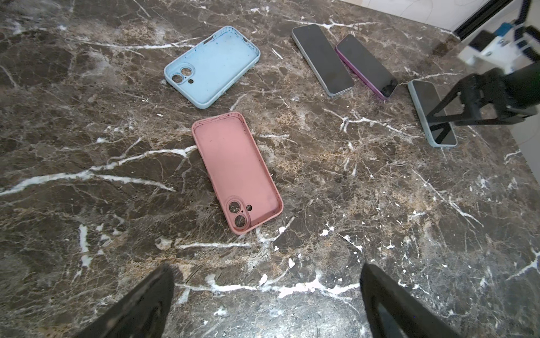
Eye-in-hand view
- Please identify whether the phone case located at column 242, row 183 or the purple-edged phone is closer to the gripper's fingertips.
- the phone case
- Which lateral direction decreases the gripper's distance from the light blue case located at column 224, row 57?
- left
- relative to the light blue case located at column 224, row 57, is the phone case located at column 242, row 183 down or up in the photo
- down
